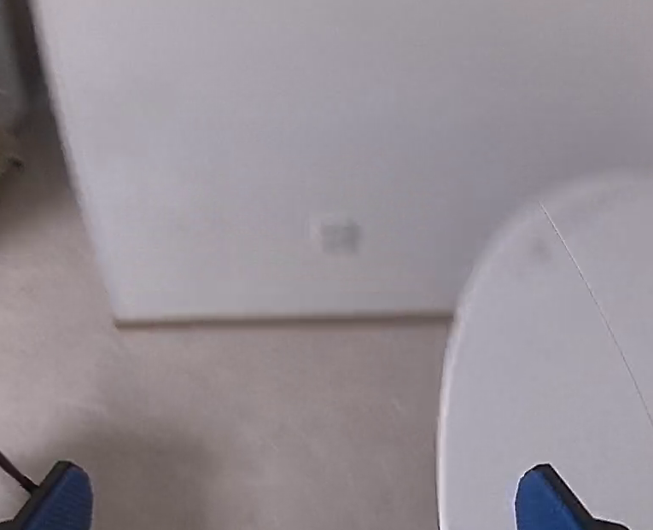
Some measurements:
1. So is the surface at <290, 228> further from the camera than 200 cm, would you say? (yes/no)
no
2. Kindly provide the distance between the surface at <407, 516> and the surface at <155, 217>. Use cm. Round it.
around 89 cm
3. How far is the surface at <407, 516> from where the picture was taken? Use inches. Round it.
around 41 in
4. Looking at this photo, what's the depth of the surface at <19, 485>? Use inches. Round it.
around 40 in
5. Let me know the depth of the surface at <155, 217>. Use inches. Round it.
around 47 in
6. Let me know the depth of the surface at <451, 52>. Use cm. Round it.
around 98 cm
